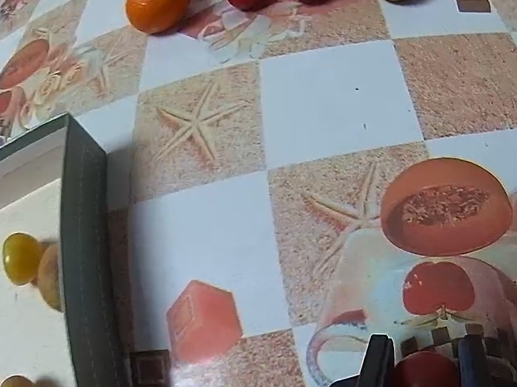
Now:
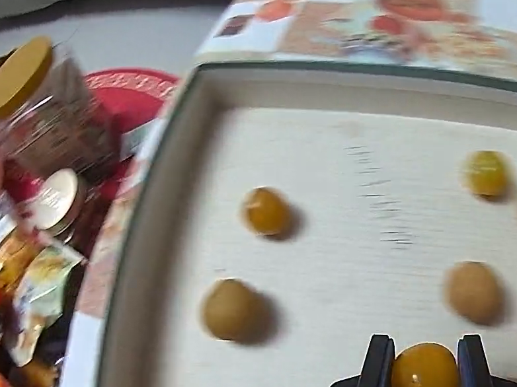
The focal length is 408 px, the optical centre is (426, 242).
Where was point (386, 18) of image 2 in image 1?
[0, 96]
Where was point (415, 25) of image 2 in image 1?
[19, 89]
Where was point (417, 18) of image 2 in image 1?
[23, 79]
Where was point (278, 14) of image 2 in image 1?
out of view
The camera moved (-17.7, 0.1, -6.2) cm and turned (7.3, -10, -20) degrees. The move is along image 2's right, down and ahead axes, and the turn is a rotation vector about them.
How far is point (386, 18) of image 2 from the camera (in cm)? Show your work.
Same point in image 1: (0, 96)
Lens distortion: too large to triangulate
Depth by eye: about 26.0 cm
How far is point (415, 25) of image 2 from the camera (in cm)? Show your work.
Same point in image 1: (19, 89)
Lens distortion: too large to triangulate
Depth by eye: about 26.1 cm
